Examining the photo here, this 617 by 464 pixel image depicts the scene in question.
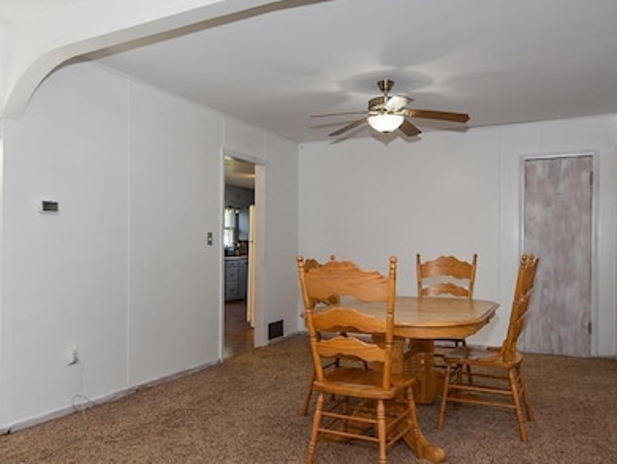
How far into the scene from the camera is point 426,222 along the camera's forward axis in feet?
19.2

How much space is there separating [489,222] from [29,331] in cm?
440

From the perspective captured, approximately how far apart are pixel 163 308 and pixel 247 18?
2.38 metres

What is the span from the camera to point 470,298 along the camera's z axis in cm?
383

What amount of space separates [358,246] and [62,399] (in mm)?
3680

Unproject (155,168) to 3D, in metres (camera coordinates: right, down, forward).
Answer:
(-1.23, -0.50, 4.20)

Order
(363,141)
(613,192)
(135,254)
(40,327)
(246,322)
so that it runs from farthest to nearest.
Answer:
(246,322)
(363,141)
(613,192)
(135,254)
(40,327)

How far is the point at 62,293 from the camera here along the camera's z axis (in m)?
3.41

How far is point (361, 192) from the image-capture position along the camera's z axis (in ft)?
20.3

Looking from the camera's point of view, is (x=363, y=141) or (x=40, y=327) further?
(x=363, y=141)

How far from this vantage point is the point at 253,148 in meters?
5.56

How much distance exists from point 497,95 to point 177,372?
11.8 ft

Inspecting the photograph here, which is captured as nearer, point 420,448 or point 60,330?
point 420,448

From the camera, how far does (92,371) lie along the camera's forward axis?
141 inches

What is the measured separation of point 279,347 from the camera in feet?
18.1

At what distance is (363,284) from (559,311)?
3.85 metres

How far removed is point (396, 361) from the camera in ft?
8.82

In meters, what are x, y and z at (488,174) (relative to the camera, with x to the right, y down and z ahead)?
(1.90, -0.60, 5.57)

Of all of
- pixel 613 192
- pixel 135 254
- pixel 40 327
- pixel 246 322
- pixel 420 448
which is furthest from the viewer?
pixel 246 322

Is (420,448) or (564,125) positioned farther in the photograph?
(564,125)

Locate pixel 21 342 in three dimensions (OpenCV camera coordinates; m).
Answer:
(-1.75, 0.68, 3.13)

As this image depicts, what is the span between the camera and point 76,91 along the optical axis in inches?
139

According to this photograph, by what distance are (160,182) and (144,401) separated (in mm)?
1711
